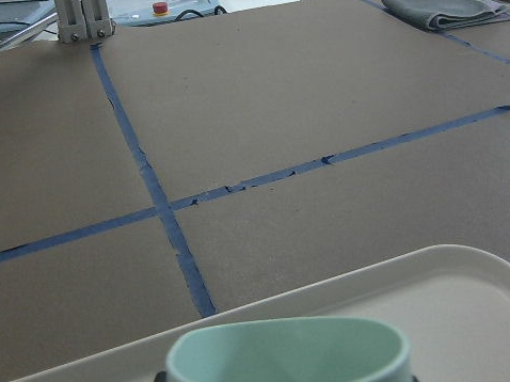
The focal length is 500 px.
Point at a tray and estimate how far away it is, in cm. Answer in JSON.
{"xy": [477, 322], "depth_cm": 24.8}
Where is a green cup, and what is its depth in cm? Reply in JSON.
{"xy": [325, 349], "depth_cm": 17.8}
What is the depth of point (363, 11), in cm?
71.0
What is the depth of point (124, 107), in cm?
47.9
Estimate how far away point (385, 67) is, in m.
0.53
